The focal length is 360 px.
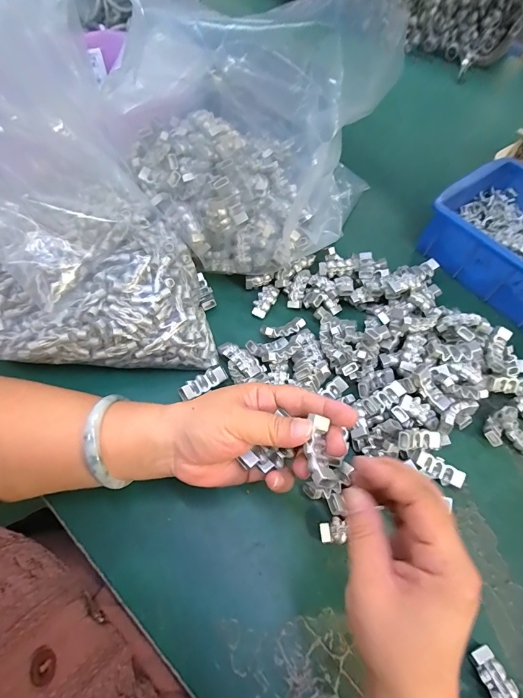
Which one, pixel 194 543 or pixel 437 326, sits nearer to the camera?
pixel 194 543

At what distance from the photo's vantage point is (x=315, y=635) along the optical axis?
262 mm

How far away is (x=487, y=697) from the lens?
250mm

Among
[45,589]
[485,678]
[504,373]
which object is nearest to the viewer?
[45,589]

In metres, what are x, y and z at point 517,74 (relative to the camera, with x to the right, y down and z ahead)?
(0.646, -0.692, 0.908)

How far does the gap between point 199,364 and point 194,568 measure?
0.170 metres

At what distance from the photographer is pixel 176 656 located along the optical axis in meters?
0.248

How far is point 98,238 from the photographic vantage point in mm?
321

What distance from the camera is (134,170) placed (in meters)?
0.367

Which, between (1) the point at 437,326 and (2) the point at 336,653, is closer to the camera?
(2) the point at 336,653

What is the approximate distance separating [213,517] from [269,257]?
0.256 m

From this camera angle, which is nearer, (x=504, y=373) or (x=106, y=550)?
(x=106, y=550)

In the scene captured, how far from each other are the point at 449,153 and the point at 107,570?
2.927 feet

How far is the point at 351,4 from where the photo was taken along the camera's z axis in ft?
0.914

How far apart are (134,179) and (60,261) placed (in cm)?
12.2

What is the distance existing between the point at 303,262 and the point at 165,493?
0.283 meters

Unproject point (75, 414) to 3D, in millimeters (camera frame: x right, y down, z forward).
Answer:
(-133, 47, 257)

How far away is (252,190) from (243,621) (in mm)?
396

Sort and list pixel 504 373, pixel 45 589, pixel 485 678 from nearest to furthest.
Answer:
pixel 45 589
pixel 485 678
pixel 504 373

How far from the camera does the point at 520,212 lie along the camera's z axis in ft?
1.599

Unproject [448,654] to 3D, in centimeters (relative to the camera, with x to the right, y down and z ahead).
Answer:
(9.0, 14.7, 17.2)

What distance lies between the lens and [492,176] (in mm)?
492

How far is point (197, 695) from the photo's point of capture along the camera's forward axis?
0.786 feet
